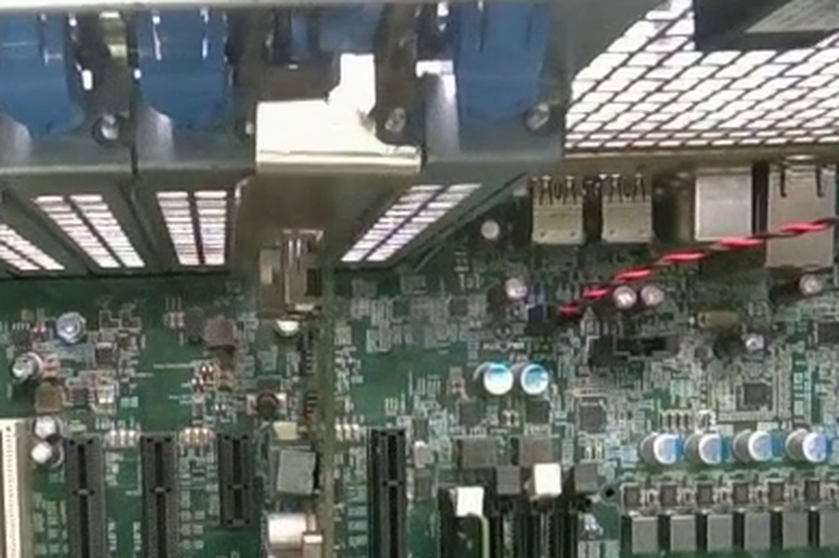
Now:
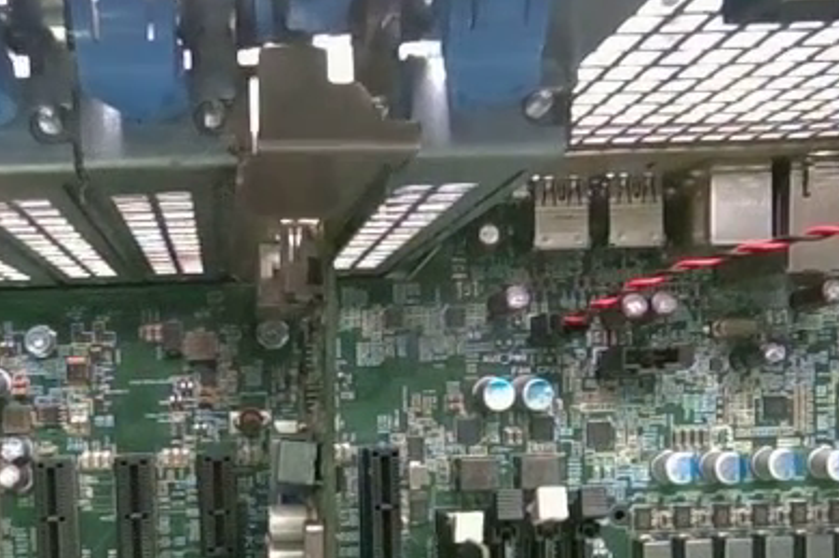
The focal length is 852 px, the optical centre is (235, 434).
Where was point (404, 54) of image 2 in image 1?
[420, 72]
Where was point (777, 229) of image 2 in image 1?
[756, 227]
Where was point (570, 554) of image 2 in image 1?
[563, 528]
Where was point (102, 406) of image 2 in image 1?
[127, 388]
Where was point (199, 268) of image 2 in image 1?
[221, 260]
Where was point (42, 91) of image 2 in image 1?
[104, 101]
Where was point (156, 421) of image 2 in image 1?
[178, 402]
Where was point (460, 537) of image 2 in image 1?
[462, 511]
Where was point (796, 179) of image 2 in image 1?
[774, 181]
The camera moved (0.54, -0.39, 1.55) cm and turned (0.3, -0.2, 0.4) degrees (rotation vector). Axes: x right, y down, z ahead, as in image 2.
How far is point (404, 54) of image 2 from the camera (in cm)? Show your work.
Match in image 1: (420, 72)
Lens distortion: small
Without the rotation = (420, 72) rotated by (-0.3, 0.2, -0.4) degrees = (420, 76)
Disparity in y = 76 - 54 = 22 px
Pixels from centre = 76 - 434 = -358 px
Depth = (focal length * move down - pixels from centre * move ahead) / disparity = (852 * (-0.39) - (-358) * 1.55) / 22 = (-332.28 - (-554.9)) / 22 = 222.62 / 22 = 10.1 cm
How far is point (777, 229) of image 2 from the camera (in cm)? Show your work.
Match in image 1: (756, 227)
Lens distortion: small
Without the rotation = (756, 227) rotated by (-0.3, 0.2, -0.4) degrees = (758, 228)
Disparity in x = 758 - 777 = -19 px
Pixels from centre = 758 - 235 = 523 px
Depth = (focal length * move right - pixels from centre * move ahead) / disparity = (852 * 0.54 - 523 * 1.55) / (-19) = (460.08 - 810.65) / (-19) = -350.57 / (-19) = 18.5 cm
